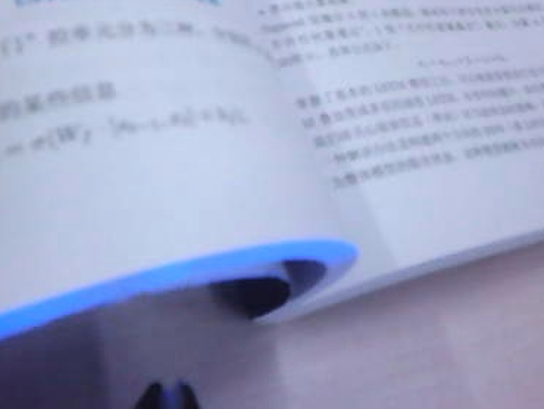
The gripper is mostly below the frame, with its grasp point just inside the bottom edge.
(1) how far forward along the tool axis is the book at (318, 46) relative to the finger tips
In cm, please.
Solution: 10.1 centimetres
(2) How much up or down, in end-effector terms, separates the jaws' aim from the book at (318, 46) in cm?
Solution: up by 1.6 centimetres
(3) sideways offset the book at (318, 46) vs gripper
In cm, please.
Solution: right by 3.0 centimetres
